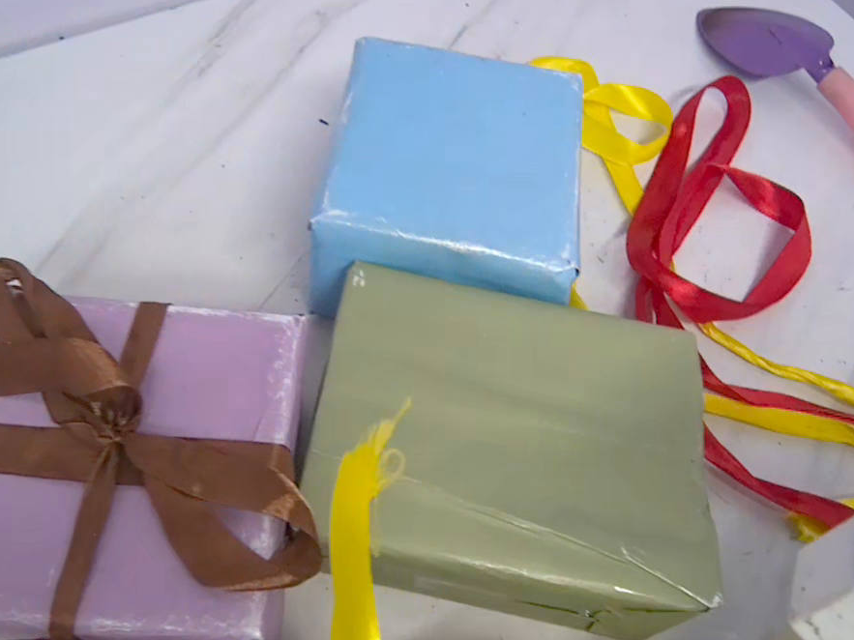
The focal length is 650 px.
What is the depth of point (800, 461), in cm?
35.8
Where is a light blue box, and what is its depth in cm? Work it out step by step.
Position in the image: (451, 153)
Opposite edges: (324, 177), (577, 182)
Span in pixels = √((577 − 324)² + (182 − 177)²) = 253 px
Real span ≈ 12.9 cm
Depth = focal length × real span / span in pixels = 650 × 12.9 / 253 = 33.1 cm
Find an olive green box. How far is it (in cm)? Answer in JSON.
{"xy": [509, 444], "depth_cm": 28.2}
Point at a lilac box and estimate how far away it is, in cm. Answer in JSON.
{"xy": [198, 385], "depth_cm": 27.4}
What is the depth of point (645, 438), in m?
0.286
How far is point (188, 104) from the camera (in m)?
0.451
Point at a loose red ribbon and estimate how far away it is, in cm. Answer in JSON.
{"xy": [653, 242], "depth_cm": 40.2}
